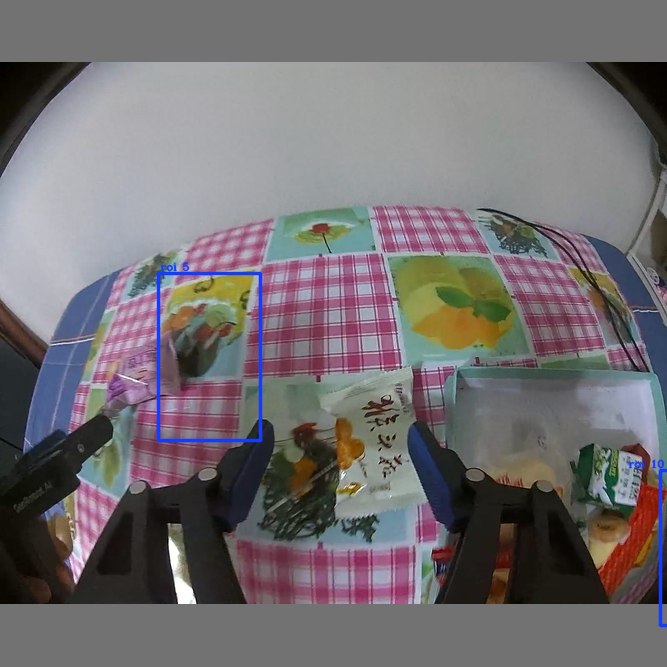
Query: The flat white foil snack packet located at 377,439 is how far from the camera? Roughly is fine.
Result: around 14 cm
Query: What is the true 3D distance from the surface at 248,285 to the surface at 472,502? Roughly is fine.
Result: around 24 cm
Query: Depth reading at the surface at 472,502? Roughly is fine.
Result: around 6 cm
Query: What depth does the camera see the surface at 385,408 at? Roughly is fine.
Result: around 15 cm
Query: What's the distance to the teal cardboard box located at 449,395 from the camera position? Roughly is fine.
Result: around 15 cm
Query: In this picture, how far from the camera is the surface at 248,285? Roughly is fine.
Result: around 23 cm
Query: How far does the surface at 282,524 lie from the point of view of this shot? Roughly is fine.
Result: around 14 cm
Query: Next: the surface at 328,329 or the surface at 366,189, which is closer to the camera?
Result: the surface at 328,329
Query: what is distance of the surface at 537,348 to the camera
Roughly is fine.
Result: around 17 cm
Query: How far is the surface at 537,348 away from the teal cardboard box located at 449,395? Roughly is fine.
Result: around 11 cm
